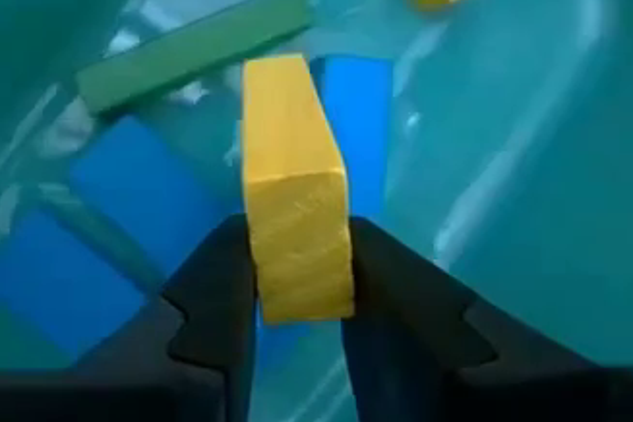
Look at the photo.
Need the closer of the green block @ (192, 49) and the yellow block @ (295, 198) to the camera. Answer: yellow block
